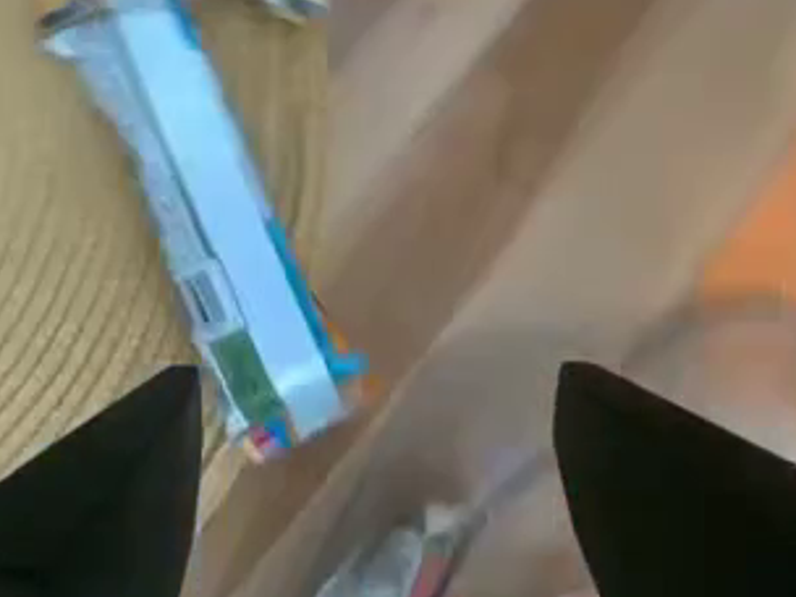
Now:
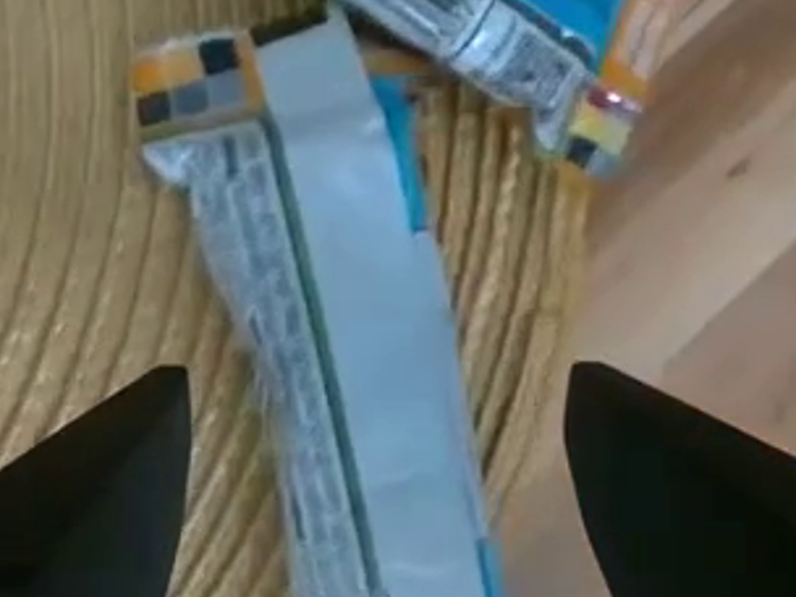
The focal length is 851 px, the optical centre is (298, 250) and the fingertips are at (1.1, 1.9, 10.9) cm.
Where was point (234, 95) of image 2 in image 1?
[89, 4]
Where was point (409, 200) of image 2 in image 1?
[183, 32]
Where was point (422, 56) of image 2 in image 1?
out of view
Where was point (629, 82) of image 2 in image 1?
out of view
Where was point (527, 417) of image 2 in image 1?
[314, 178]
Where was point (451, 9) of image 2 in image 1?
out of view
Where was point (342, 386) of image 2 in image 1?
[164, 134]
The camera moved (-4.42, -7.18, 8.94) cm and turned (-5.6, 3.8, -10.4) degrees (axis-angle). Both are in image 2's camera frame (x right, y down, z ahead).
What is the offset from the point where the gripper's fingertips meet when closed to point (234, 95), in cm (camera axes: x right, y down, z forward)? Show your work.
In image 1: (89, 4)
Lens distortion: small
With the camera's turn undone = (89, 4) rotated by (5.6, -3.8, 10.4) degrees = (78, -135)
Parallax in y = -135 - 95 = -230 px
Pixels from centre = -135 - 250 = -385 px
Depth = (focal length × move down - pixels from centre × move ahead) / parallax = (851 × (-7.18) - (-385) × 8.94) / (-230) = (-6110.18 - (-3441.9)) / (-230) = -2668.28 / (-230) = 11.6 cm
Right of the camera = (x - centre x) × depth / focal length = (234 - 298) × 11.6 / 851 = -0.9 cm
Down from the camera = (y - centre y) × depth / focal length = (95 - 250) × 11.6 / 851 = -2.1 cm
Offset = (right, down, depth) - fingertips = (-0.9, -2.1, 11.6) - (1.1, 1.9, 10.9) = (-2.0, -4.0, 0.7) cm
Between the fingers? no
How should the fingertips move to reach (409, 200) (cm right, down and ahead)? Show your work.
In image 1: (183, 32)
Lens distortion: small
With the camera's turn undone = (183, 32) rotated by (5.6, -3.8, 10.4) degrees = (172, -85)
Parallax in y = -85 - 200 = -285 px
Pixels from centre = -85 - 250 = -335 px
Depth = (focal length × move down - pixels from centre × move ahead) / parallax = (851 × (-7.18) - (-335) × 8.94) / (-285) = (-6110.18 - (-2994.9)) / (-285) = -3115.28 / (-285) = 10.9 cm
Right of the camera = (x - centre x) × depth / focal length = (409 - 298) × 10.9 / 851 = 1.4 cm
Down from the camera = (y - centre y) × depth / focal length = (200 - 250) × 10.9 / 851 = -0.6 cm
Offset = (right, down, depth) - fingertips = (1.4, -0.6, 10.9) - (1.1, 1.9, 10.9) = (0.3, -2.5, 0.0) cm
Between the fingers? no
